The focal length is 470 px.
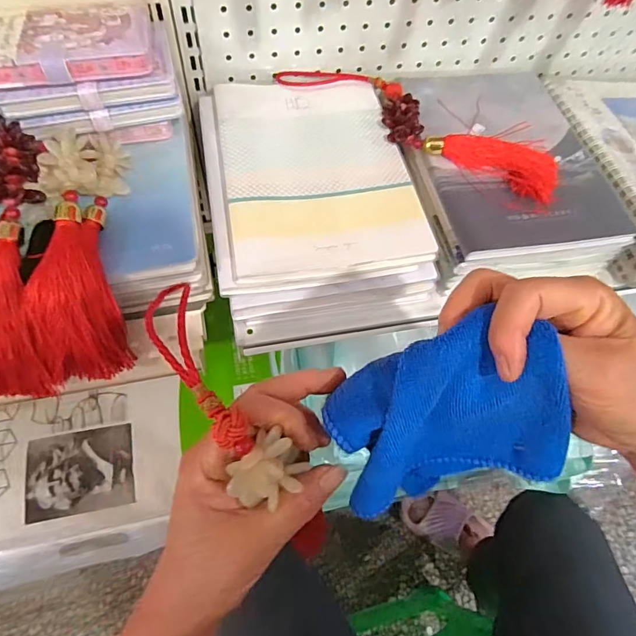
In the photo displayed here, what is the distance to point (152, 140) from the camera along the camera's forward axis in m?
0.424

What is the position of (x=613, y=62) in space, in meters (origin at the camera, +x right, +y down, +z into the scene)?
(0.389, -0.338, 0.593)

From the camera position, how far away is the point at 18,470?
50.0 centimetres

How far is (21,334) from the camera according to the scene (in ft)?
1.112

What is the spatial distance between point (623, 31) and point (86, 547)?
0.895 metres

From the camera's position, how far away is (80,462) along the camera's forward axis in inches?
20.23

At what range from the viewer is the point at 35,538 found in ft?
1.585

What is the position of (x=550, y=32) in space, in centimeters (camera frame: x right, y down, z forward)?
(27.7, -34.1, 53.4)

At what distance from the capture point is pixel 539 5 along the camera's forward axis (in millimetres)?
501

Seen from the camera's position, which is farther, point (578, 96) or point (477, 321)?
point (578, 96)

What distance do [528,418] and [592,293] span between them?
0.232ft

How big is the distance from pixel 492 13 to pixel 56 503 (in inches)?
27.83

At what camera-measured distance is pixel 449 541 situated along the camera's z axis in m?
1.013

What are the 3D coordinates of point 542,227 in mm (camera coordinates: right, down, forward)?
(217, -88, 442)

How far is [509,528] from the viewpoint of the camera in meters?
0.619

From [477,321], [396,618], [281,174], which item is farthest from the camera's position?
[396,618]

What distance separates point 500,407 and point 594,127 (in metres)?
0.438

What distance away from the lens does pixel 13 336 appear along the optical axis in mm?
338

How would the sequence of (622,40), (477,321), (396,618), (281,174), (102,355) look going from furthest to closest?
1. (396,618)
2. (622,40)
3. (281,174)
4. (102,355)
5. (477,321)

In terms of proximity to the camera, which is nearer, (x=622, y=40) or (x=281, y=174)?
(x=281, y=174)

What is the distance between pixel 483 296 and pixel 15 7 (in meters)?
0.469

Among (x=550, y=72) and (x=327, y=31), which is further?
(x=550, y=72)

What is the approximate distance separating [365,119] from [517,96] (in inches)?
7.56
